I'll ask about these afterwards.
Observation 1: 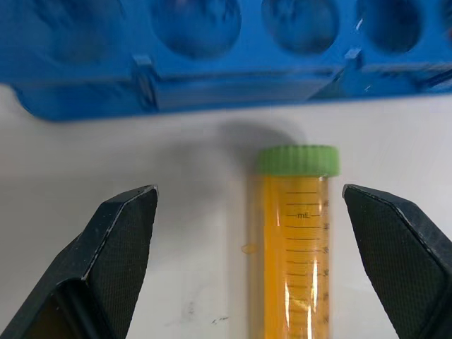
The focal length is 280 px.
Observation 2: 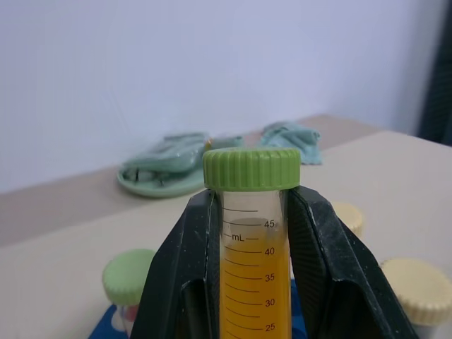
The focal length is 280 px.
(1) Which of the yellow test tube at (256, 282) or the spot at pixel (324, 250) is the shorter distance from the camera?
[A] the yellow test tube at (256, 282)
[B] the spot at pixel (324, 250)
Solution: B
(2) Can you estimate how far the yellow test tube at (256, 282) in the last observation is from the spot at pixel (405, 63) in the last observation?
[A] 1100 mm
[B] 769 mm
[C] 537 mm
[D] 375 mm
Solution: A
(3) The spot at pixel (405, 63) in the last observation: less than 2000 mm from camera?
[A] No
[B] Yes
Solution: B
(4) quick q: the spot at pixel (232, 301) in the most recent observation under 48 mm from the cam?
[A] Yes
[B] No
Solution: B
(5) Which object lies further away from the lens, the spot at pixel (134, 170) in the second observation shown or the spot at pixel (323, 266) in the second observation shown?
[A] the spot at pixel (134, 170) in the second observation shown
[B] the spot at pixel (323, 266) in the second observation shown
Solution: A
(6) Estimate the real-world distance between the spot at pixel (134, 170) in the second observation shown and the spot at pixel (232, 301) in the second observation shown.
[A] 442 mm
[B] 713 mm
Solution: A
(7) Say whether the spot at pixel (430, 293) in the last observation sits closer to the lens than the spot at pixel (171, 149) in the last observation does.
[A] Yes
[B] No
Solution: A
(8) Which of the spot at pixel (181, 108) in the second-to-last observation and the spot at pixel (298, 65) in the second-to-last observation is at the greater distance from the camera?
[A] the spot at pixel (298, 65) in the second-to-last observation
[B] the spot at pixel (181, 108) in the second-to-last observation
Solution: B
